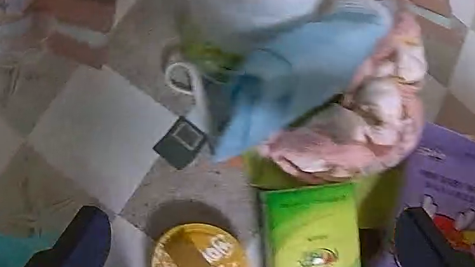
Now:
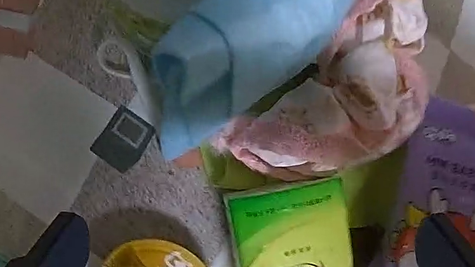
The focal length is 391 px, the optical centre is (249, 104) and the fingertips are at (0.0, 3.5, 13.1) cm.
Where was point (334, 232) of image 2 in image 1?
[346, 225]
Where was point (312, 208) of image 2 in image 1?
[331, 204]
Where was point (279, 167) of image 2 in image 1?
[306, 172]
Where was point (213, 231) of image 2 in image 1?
[249, 221]
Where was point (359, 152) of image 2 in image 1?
[369, 163]
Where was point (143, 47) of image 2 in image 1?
[208, 72]
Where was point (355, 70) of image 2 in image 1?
[371, 98]
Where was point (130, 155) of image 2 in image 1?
[186, 156]
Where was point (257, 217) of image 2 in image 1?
[288, 208]
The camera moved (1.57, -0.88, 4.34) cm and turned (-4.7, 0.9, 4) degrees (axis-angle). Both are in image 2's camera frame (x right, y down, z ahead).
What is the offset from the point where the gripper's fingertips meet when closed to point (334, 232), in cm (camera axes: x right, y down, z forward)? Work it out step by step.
Match in image 1: (346, 225)
Lens distortion: small
Without the rotation = (346, 225) rotated by (4.7, -0.9, -4) degrees = (344, 184)
Parallax in y = 184 - 232 = -48 px
Pixels from centre = 184 - 104 = 80 px
Depth = (focal length × move down - pixels from centre × move ahead) / parallax = (391 × (-0.88) - 80 × 4.34) / (-48) = (-344.08 - 347.2) / (-48) = -691.28 / (-48) = 14.4 cm
Right of the camera ≈ 3.3 cm
Down from the camera ≈ 5.0 cm
Offset = (right, down, depth) - fingertips = (3.3, 5.0, 14.4) - (0.0, 3.5, 13.1) = (3.3, 1.5, 1.3) cm
If I closed now, would that point be between the fingertips? maybe
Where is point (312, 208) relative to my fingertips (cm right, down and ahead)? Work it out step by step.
Match in image 1: (331, 204)
Lens distortion: small
Without the rotation = (331, 204) rotated by (4.7, -0.9, -4) degrees = (329, 165)
Parallax in y = 165 - 208 = -43 px
Pixels from centre = 165 - 104 = 61 px
Depth = (focal length × move down - pixels from centre × move ahead) / parallax = (391 × (-0.88) - 61 × 4.34) / (-43) = (-344.08 - 264.74) / (-43) = -608.82 / (-43) = 14.2 cm
Right of the camera ≈ 2.4 cm
Down from the camera ≈ 3.9 cm
Offset = (right, down, depth) - fingertips = (2.4, 3.9, 14.2) - (0.0, 3.5, 13.1) = (2.4, 0.4, 1.1) cm
If I closed now, would that point be between the fingertips? maybe
